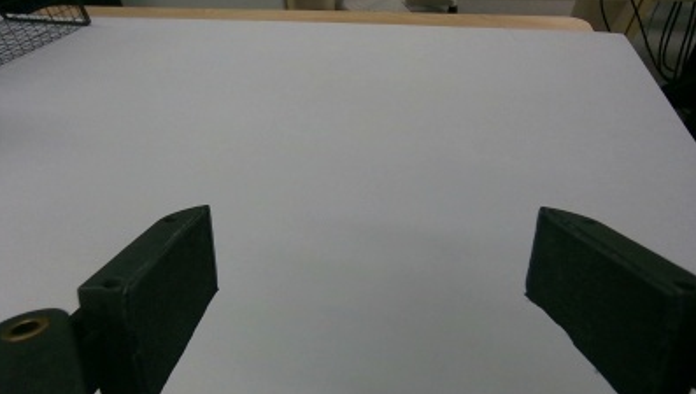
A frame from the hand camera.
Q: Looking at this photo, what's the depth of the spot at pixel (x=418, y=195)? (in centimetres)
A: I'd say 22.1 cm.
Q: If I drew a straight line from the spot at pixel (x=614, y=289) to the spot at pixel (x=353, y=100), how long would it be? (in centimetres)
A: approx 25.1 cm
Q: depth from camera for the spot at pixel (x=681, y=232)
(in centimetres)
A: About 19.4 cm.
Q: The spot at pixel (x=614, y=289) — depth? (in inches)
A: It's about 2.8 in away.
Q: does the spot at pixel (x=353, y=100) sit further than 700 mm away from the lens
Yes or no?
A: no
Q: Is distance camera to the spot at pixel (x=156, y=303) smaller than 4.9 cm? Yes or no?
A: no
